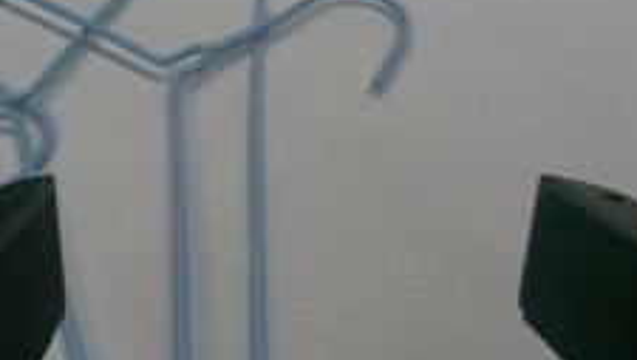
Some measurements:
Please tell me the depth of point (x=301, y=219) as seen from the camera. approximately 20.7cm
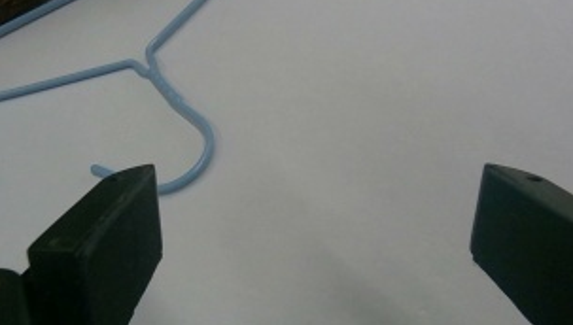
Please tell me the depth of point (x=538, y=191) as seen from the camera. approximately 8.3cm
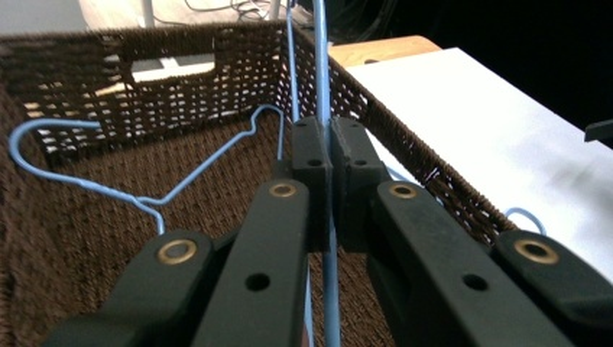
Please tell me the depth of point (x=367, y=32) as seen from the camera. approximately 181.0cm
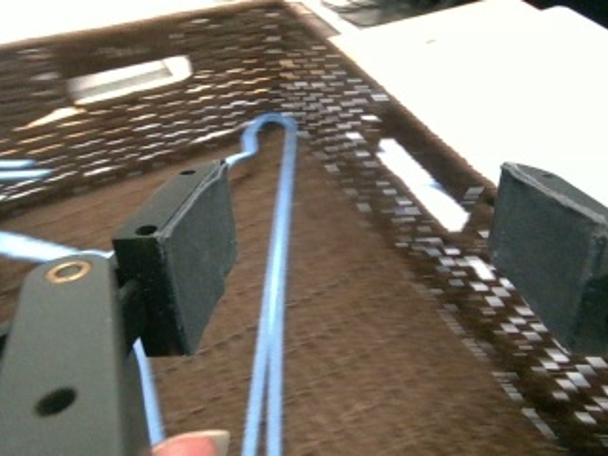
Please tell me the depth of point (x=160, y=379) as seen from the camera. approximately 25.2cm
